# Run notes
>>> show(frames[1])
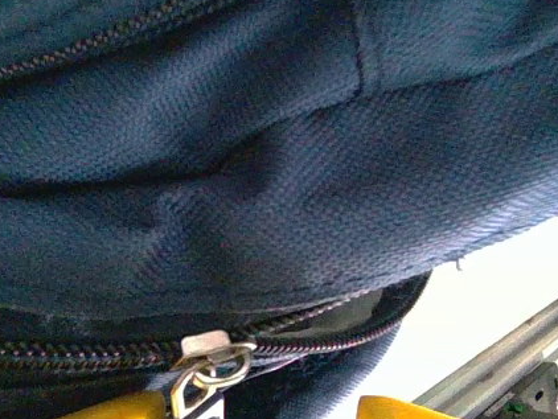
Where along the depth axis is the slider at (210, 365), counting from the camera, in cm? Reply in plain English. Estimated at 8.5 cm.
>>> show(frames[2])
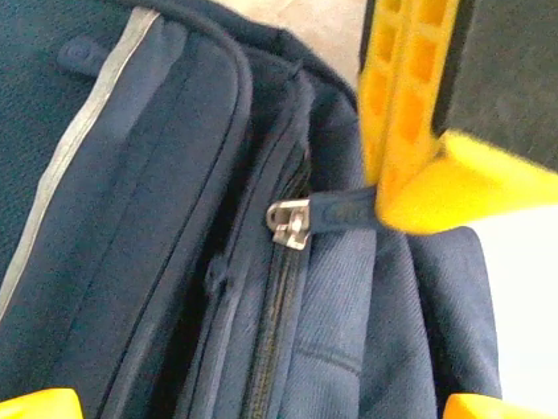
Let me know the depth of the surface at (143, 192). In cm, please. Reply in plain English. Estimated at 14.4 cm.
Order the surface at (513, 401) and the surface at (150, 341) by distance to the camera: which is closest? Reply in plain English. The surface at (150, 341).
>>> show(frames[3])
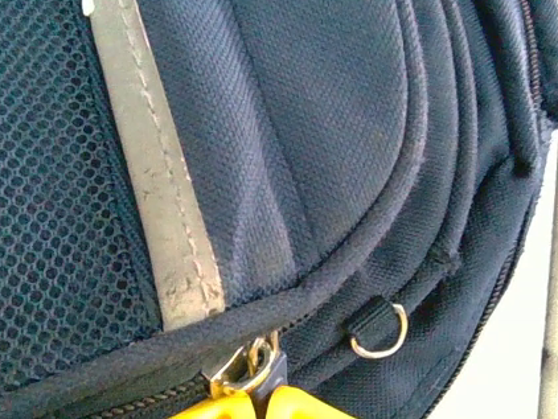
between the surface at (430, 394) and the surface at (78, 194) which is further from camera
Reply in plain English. It's the surface at (430, 394).
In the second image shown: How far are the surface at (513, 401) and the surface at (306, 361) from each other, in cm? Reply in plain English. 12.9 cm
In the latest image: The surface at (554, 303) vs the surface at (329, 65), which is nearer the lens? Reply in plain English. That would be the surface at (329, 65).
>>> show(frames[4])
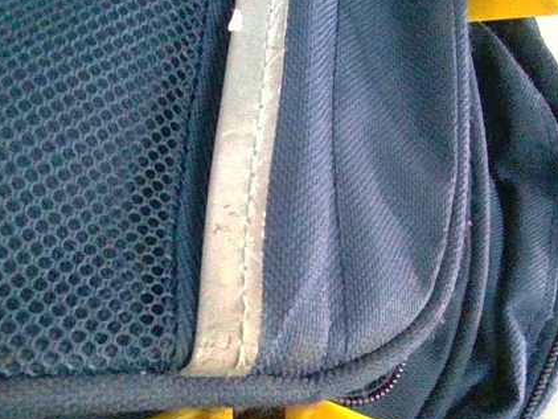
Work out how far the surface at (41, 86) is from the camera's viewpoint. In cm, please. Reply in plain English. That's 7.3 cm.
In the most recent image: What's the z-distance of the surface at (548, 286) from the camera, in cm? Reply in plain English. Estimated at 14.0 cm.
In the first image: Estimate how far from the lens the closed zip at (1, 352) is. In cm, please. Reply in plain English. It's roughly 7.0 cm from the lens.
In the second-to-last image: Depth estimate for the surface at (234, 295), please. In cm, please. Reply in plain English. Roughly 8.5 cm.
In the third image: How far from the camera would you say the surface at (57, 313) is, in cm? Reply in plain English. 8.5 cm, roughly.
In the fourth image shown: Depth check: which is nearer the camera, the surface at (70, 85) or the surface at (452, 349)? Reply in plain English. The surface at (70, 85) sits closer.
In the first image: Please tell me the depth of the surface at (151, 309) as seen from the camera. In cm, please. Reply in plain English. I'd estimate 7.5 cm.
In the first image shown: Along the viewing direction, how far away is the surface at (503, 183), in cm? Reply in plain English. Around 7.5 cm.
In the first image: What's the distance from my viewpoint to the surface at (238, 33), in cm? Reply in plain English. 7.3 cm.
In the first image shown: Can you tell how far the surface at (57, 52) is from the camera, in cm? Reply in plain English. 6.4 cm from the camera.
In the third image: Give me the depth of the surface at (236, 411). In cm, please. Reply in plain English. The depth is 8.0 cm.
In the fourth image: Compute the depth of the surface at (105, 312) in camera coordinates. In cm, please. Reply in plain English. 6.8 cm from the camera.
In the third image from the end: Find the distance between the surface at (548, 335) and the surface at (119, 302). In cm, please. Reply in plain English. I'd say 17.8 cm.
